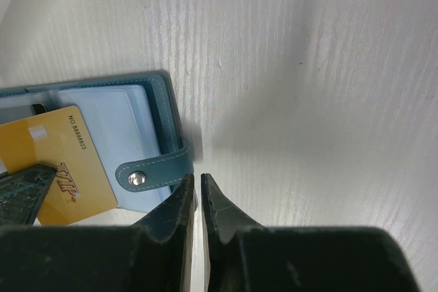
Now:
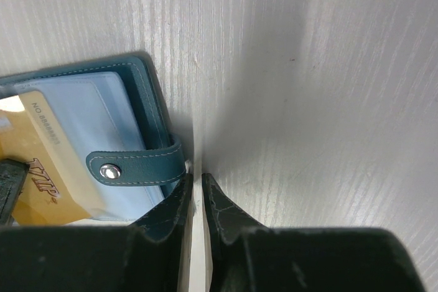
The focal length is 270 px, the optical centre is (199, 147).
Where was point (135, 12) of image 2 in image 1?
[173, 25]
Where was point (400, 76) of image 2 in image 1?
[394, 77]
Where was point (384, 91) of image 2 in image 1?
[380, 89]
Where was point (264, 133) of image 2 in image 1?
[277, 127]
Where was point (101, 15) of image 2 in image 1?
[146, 28]
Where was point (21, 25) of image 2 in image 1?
[83, 36]
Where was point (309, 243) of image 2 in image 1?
on the gripper
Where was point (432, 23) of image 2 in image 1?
[417, 32]
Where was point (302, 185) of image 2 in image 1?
[311, 176]
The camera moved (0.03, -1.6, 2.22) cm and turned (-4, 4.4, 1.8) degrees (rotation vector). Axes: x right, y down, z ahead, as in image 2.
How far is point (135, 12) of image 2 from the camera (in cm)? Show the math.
Match in image 1: (173, 25)
Lens distortion: small
Corrected for the turn = (173, 25) rotated by (4, -4.4, -1.8) degrees = (146, 1)
Shift in x = 146 - 135 = 11 px
Pixels from centre = 146 - 199 = -53 px
Depth = (focal length · move right - pixels from centre · move ahead) / shift = (270 · 0.03 - (-53) · 2.22) / 11 = (8.1 - (-117.66)) / 11 = 125.76 / 11 = 11.4 cm
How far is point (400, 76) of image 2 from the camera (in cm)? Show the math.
Match in image 1: (394, 77)
Lens distortion: small
Corrected for the turn = (394, 77) rotated by (4, -4.4, -1.8) degrees = (365, 55)
Shift in x = 365 - 400 = -35 px
Pixels from centre = 365 - 199 = 166 px
Depth = (focal length · move right - pixels from centre · move ahead) / shift = (270 · 0.03 - 166 · 2.22) / (-35) = (8.1 - 368.52) / (-35) = -360.42 / (-35) = 10.3 cm
